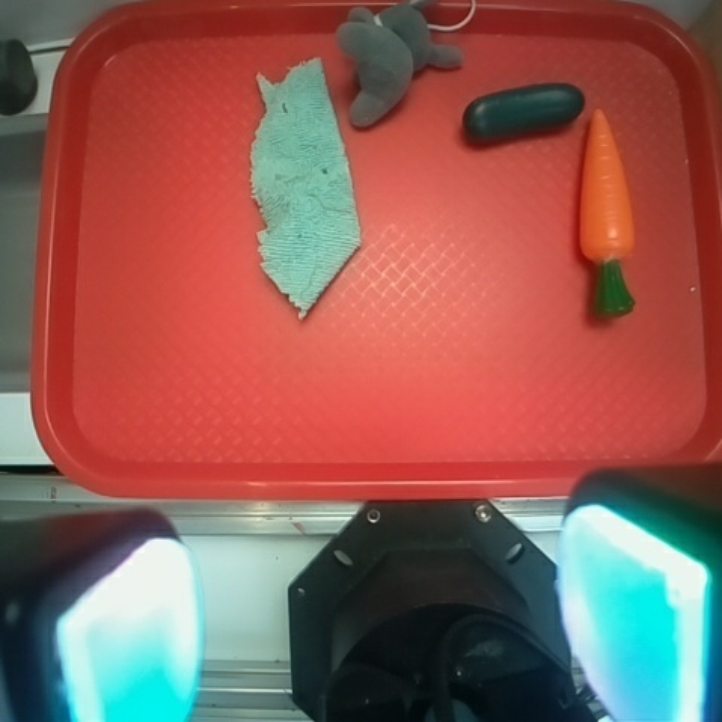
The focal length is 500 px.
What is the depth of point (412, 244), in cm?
28.8
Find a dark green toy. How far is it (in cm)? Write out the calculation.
Pixel: (522, 113)
Edges: (463, 125), (583, 97)
Span in the image = √((583 − 463)² + (125 − 97)²) = 123 px
Actual span ≈ 7.1 cm
Distance from the camera = focal length × actual span / span in the image = 500 × 7.1 / 123 = 28.9 cm
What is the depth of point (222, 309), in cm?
28.3
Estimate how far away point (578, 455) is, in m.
0.28
